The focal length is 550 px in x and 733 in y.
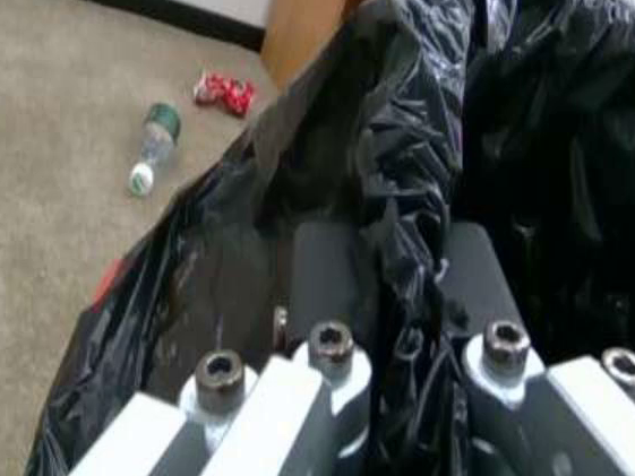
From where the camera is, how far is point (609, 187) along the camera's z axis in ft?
0.642

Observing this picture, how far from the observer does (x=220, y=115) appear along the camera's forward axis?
1.159 meters

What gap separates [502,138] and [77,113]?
912 millimetres

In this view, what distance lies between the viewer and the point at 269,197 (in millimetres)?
153

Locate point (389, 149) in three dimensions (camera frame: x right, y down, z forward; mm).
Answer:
(16, -15, 119)

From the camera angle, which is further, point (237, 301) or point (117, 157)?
point (117, 157)

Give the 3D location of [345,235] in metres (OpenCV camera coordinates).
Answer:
(0.006, -0.001, 0.122)

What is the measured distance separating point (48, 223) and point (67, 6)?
0.618 m

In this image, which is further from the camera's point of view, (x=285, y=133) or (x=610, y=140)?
(x=610, y=140)

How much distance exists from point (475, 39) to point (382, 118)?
0.048 metres

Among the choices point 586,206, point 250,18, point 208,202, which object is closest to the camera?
point 208,202

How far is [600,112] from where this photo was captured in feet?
0.613

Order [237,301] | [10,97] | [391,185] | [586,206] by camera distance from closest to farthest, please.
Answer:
[391,185]
[237,301]
[586,206]
[10,97]

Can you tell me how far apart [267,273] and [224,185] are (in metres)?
0.033

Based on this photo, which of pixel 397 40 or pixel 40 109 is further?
pixel 40 109

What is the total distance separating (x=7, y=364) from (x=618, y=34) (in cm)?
61.4

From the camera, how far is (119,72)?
110.4 cm

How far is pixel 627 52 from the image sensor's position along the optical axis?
0.179 meters

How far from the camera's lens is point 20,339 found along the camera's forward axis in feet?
2.021

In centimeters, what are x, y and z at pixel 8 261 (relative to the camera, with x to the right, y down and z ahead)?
(-37.8, 2.1, 68.0)

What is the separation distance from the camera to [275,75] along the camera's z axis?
4.612ft

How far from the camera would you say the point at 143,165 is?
32.79 inches

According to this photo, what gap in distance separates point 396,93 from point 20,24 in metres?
1.159
